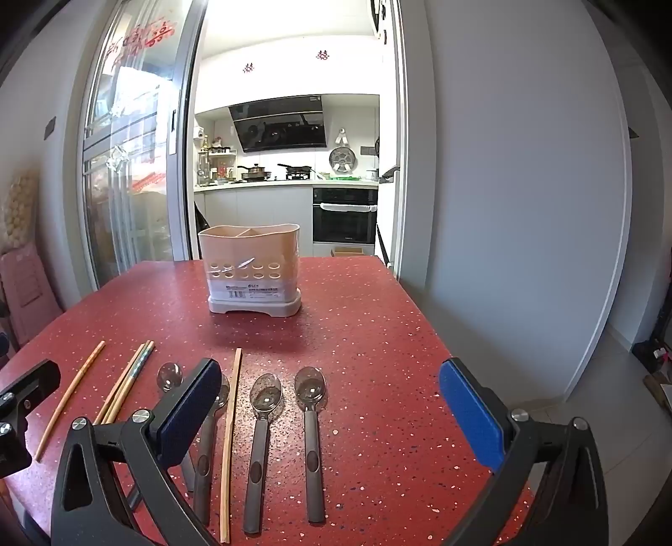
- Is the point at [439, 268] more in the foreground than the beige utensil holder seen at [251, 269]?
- nope
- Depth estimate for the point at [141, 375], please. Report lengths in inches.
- about 10.3 in
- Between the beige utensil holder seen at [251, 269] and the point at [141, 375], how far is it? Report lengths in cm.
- about 22.2 cm
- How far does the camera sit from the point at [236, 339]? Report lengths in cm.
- about 35.9 cm
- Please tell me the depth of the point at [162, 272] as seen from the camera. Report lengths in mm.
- about 628 mm
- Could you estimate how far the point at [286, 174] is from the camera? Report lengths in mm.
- about 2152 mm
